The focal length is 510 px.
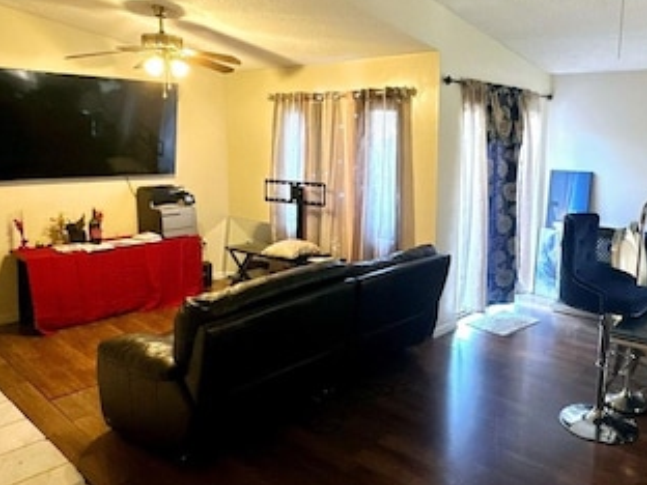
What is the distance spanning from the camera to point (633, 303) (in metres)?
2.48

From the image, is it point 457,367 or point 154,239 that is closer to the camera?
point 457,367

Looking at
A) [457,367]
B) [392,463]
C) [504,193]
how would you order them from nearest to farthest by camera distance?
[392,463], [457,367], [504,193]

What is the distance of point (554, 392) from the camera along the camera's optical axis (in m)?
3.19

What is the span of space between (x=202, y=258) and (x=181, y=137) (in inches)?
52.2

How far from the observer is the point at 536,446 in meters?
2.65

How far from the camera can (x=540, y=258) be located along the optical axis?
5213mm

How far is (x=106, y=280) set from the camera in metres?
4.84

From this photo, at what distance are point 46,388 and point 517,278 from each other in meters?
3.99

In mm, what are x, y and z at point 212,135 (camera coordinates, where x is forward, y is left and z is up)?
(6092, 1182, 1240)

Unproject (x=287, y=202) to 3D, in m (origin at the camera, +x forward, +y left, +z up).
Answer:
(5.40, 0.31, 0.43)

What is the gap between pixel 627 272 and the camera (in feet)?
10.1

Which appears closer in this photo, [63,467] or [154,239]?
[63,467]

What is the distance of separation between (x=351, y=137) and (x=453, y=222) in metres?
1.22

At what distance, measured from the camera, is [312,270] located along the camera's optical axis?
2977 mm

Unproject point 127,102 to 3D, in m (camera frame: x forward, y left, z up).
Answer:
(5.23, 1.79, 1.36)

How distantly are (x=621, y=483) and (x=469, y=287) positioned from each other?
2422 millimetres

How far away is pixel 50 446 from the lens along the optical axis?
2.98 metres

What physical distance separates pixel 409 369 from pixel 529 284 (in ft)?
7.38

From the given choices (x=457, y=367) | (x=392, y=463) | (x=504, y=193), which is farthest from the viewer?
(x=504, y=193)

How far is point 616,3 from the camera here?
303 centimetres

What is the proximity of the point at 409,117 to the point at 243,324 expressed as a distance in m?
2.38

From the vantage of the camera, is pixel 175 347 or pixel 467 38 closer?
pixel 175 347
